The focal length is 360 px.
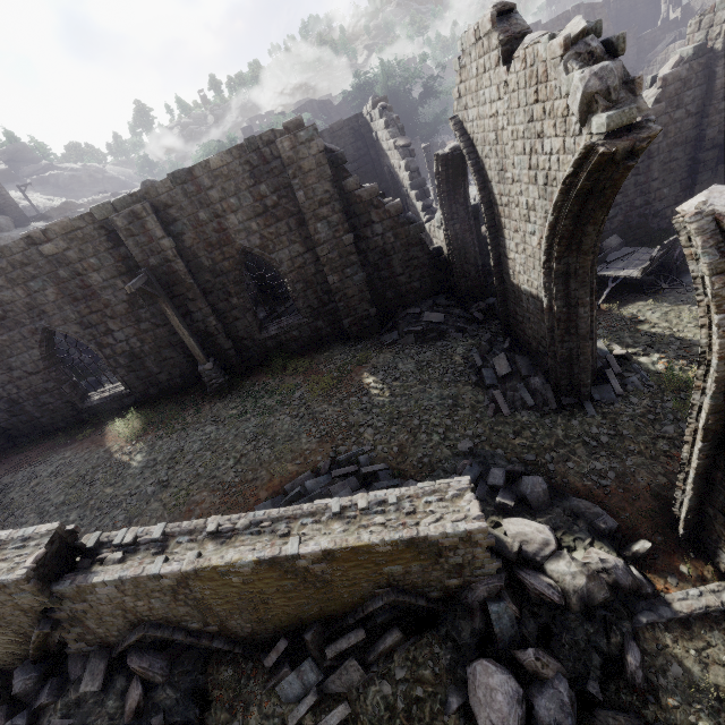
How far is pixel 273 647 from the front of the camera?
6391 millimetres

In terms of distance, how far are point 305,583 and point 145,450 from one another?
8477 millimetres

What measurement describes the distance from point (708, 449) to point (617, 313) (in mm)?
7199

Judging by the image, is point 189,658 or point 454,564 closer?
point 454,564

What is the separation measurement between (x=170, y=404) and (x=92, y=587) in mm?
8833

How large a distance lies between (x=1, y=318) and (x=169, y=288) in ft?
18.9

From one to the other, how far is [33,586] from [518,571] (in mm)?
7104

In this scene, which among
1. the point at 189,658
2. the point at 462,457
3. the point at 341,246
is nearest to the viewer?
the point at 189,658

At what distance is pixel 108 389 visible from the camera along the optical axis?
14.2m

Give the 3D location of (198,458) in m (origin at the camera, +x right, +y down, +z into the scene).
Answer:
(-4.72, 2.76, 10.45)

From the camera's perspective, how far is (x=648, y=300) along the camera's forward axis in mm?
11086

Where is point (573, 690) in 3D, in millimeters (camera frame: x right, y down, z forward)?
(2989, 4640, 5129)

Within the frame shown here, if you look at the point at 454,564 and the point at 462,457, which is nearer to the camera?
the point at 454,564

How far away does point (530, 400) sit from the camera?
8781 mm

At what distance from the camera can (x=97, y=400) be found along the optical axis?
1416cm

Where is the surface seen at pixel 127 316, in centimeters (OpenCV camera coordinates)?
(-832, -162, 1283)

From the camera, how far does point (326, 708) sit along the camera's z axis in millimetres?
5691

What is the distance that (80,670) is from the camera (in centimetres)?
610

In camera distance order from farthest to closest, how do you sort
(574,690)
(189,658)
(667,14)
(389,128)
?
(667,14)
(389,128)
(189,658)
(574,690)

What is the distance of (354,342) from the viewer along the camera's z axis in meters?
13.9

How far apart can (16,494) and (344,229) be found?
44.1 ft

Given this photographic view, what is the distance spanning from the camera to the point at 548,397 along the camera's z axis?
8.71 m

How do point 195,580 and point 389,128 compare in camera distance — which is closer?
point 195,580
